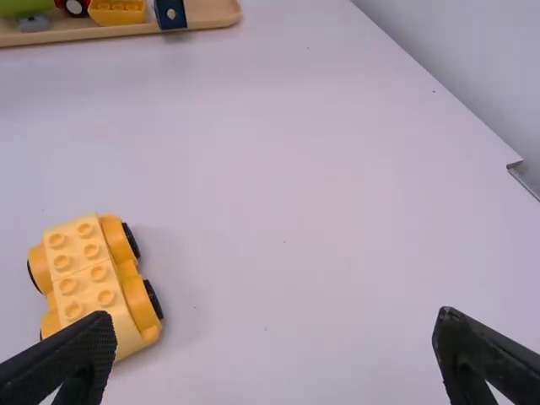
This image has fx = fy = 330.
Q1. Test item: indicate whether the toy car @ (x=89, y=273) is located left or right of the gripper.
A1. Pretty sure it's left.

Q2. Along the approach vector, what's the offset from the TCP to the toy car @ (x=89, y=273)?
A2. 7.5 cm in the pointing direction.

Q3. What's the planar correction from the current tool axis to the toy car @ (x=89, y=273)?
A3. Move 10.1 cm to the left and 3.9 cm down.

